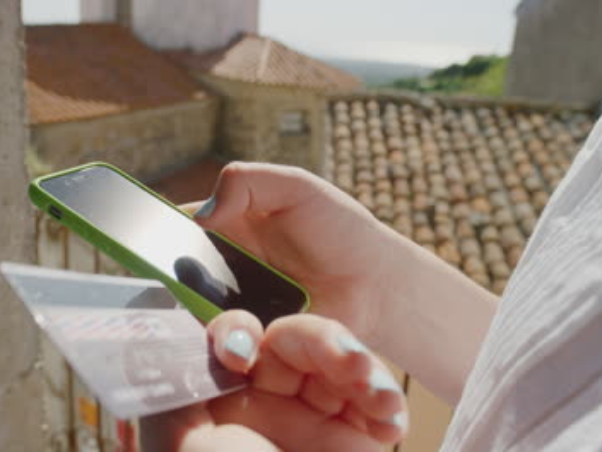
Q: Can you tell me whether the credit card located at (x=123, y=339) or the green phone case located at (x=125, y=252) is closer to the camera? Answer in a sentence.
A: Measured from the camera, the closer of the credit card located at (x=123, y=339) and the green phone case located at (x=125, y=252) is the credit card.
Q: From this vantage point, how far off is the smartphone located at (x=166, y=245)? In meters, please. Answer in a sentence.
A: The smartphone located at (x=166, y=245) sits 0.361 m from the camera.
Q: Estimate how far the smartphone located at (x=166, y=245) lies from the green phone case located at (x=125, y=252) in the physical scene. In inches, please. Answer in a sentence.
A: The green phone case located at (x=125, y=252) and the smartphone located at (x=166, y=245) sit about 1.0 in from each other.
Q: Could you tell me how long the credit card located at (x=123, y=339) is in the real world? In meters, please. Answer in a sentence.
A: Measured along its longest side, the credit card located at (x=123, y=339) is about 0.078 m.
